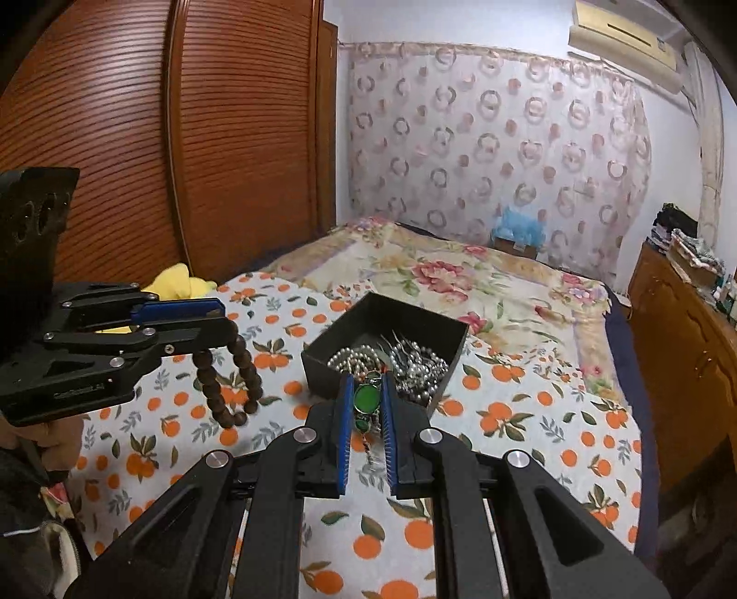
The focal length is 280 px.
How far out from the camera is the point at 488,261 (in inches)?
48.15

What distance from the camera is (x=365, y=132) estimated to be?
1914 millimetres

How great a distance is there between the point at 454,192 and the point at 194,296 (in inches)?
71.96

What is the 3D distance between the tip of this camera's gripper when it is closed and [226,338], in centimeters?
8.4

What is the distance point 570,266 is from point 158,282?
2239mm

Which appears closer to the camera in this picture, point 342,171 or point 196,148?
point 196,148

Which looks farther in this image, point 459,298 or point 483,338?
point 459,298

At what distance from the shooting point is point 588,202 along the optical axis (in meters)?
1.368

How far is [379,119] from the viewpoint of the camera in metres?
1.805

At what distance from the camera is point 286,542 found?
43 millimetres

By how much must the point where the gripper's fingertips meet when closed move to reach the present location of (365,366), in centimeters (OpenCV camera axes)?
(-0.2, 2.2, 17.1)

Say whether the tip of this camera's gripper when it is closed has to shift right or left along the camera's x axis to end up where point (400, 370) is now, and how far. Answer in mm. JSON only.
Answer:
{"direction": "right", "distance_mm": 36}

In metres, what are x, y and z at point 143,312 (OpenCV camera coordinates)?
(-0.126, 0.001, 0.123)

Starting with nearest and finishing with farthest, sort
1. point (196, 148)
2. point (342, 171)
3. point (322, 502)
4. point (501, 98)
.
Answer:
1. point (322, 502)
2. point (196, 148)
3. point (501, 98)
4. point (342, 171)

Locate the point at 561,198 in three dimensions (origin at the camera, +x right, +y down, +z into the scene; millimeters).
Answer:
(1318, -761, 1486)

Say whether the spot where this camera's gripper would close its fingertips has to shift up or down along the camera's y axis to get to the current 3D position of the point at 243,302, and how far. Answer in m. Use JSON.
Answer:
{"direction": "up", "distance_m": 0.050}

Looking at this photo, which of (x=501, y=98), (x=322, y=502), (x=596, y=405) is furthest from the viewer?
(x=501, y=98)

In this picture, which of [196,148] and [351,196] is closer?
[196,148]

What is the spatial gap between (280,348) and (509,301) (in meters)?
0.891

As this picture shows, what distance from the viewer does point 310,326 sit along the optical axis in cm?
38.0

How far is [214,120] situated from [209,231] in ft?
1.322

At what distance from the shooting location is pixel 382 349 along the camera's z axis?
33.6 cm

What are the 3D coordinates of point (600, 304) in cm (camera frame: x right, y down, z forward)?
(103.5, -3.0, 94.1)

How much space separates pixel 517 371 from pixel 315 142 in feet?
4.264

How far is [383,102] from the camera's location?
171.1 centimetres

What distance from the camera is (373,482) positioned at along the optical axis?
210 mm

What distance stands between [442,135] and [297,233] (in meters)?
1.277
